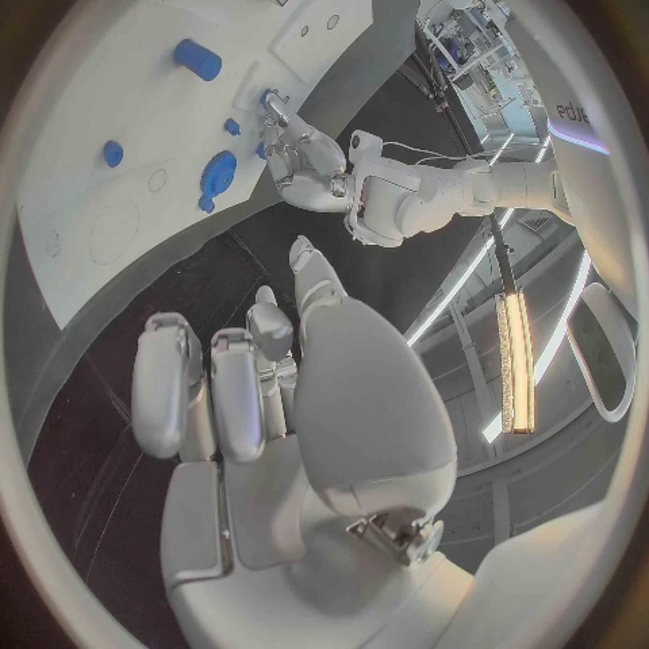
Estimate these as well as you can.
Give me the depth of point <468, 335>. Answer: 207.1 cm
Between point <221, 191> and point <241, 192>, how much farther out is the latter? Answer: 10.4 cm
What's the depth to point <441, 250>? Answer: 110.6 cm
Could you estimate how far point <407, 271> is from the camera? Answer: 117.0 cm
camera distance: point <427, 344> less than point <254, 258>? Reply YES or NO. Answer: NO
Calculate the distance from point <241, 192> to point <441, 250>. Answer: 132.9 cm
